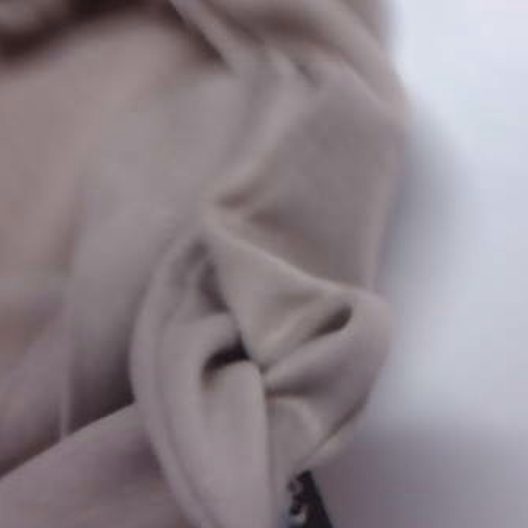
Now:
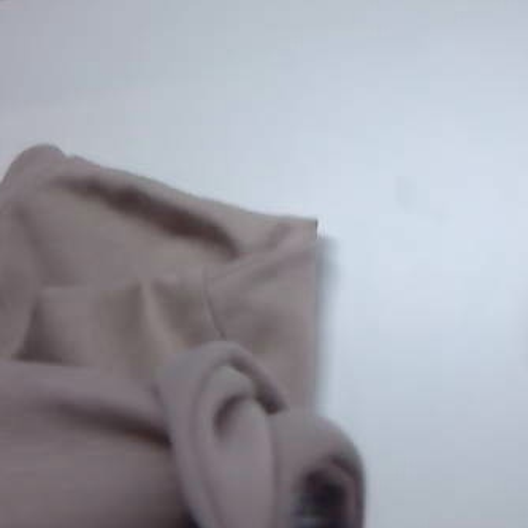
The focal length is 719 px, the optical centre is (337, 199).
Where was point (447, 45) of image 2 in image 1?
out of view
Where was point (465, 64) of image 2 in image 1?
out of view
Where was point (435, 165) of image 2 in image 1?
out of view
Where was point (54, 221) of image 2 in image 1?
out of view
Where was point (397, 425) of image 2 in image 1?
out of view
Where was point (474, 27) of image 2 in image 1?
out of view
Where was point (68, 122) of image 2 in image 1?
out of view
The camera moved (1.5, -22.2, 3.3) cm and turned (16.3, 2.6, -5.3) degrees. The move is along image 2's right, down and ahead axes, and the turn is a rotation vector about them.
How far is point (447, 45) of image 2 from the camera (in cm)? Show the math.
Same point in image 1: out of view, so can't triangulate
Depth ≈ 26.2 cm
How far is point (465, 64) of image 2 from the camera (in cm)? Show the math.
Same point in image 1: out of view, so can't triangulate
Depth ≈ 25.6 cm
